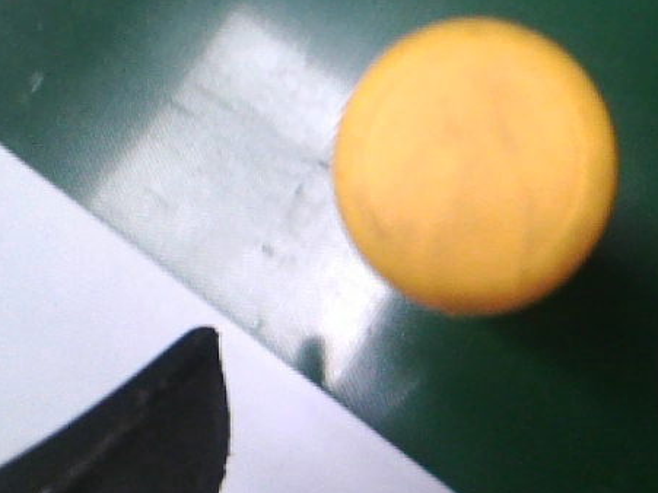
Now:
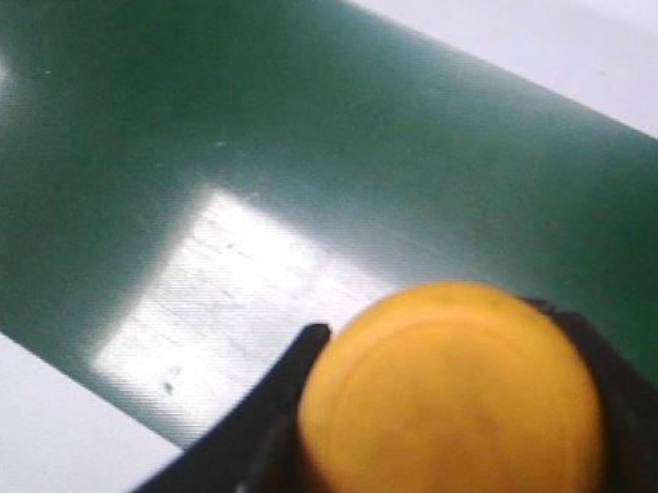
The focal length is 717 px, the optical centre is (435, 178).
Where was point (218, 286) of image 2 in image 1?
[269, 109]
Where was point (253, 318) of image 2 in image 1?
[312, 154]
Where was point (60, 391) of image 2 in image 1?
[74, 211]
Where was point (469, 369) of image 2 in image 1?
moved
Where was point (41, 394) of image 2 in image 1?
[53, 212]
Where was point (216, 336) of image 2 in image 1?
[265, 170]
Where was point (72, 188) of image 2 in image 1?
out of view
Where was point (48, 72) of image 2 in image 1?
out of view
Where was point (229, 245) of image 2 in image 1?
[286, 59]
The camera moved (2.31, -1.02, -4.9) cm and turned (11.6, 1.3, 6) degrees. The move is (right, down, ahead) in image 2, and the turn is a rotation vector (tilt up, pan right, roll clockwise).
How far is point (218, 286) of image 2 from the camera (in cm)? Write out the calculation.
In image 1: (269, 109)
Lens distortion: small
Corrected for the turn = (269, 109) rotated by (-11.6, -1.3, -6) degrees = (252, 273)
Disparity in x = 252 − 218 = 34 px
Pixels from centre = 252 − 435 = -183 px
Depth = (focal length × move right − pixels from centre × move ahead) / disparity = (717 × 2.31 − (-183) × (-4.9)) / 34 = (1656.27 − 896.7) / 34 = 759.57 / 34 = 22.3 cm
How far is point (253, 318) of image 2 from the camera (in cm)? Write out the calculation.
In image 1: (312, 154)
Lens distortion: small
Corrected for the turn = (312, 154) rotated by (-11.6, -1.3, -6) degrees = (299, 315)
Disparity in x = 299 − 253 = 46 px
Pixels from centre = 299 − 435 = -136 px
Depth = (focal length × move right − pixels from centre × move ahead) / disparity = (717 × 2.31 − (-136) × (-4.9)) / 46 = (1656.27 − 666.4) / 46 = 989.87 / 46 = 21.5 cm
